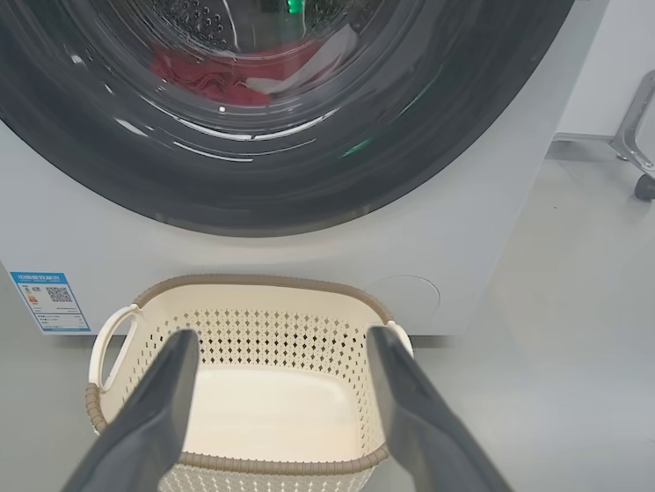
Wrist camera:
the washing machine at (3, 220) vs the cream basket at (258, 465) depth delta	108 millimetres
the blue sticker at (50, 301) depth from viewpoint	474 millimetres
larger camera distance the spot at (277, 93) or the wheeled frame leg at (645, 187)	The wheeled frame leg at (645, 187)
